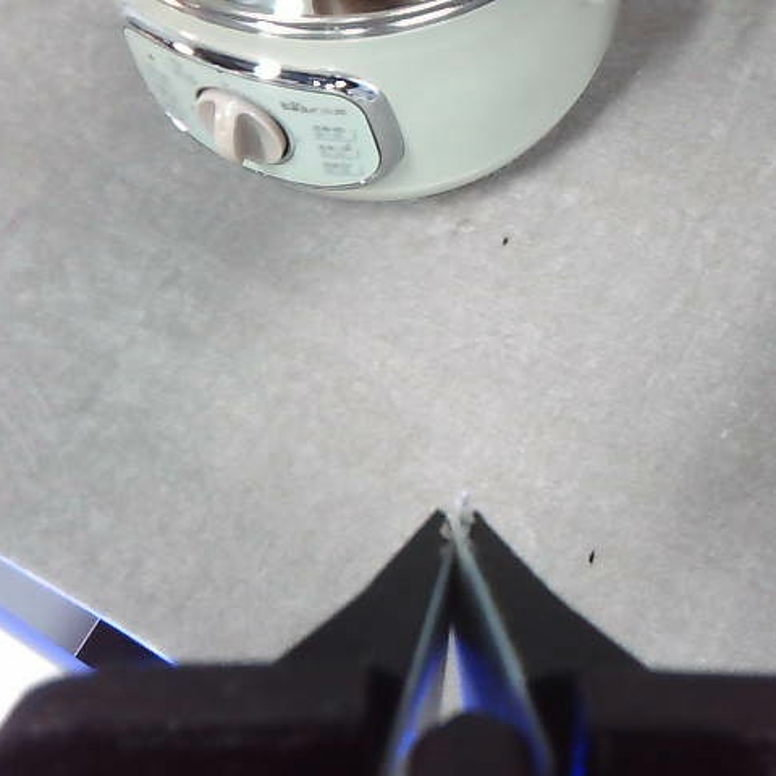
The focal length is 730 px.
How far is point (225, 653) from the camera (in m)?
0.336
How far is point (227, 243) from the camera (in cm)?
38.6
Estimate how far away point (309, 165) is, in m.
0.317
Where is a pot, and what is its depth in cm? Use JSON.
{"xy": [403, 81], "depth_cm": 28.1}
